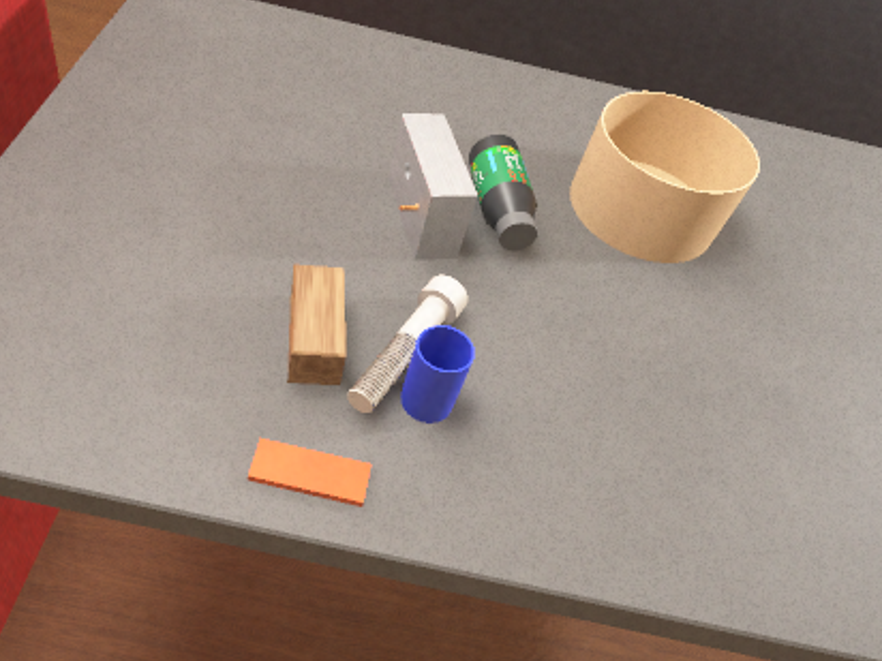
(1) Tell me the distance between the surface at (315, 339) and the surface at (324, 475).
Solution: 8.5 cm
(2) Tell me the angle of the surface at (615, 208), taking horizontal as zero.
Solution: 89°
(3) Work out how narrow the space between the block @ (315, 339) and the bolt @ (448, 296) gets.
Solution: 1.0 cm
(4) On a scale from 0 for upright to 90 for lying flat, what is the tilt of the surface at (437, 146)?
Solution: 90°
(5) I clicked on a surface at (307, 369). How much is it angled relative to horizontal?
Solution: 90°
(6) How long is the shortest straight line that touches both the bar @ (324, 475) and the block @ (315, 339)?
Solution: 4.7 cm
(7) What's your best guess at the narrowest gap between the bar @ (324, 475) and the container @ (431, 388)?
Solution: 4.8 cm
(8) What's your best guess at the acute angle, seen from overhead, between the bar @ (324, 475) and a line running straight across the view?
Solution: 7°
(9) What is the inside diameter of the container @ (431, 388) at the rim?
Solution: 3.3 cm
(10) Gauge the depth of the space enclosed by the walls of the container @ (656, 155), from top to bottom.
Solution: 7.2 cm
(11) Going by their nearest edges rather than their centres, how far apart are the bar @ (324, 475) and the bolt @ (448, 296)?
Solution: 3.3 cm
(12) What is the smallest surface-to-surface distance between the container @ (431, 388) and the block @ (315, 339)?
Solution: 4.0 cm
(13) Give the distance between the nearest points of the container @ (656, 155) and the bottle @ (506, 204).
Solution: 4.9 cm
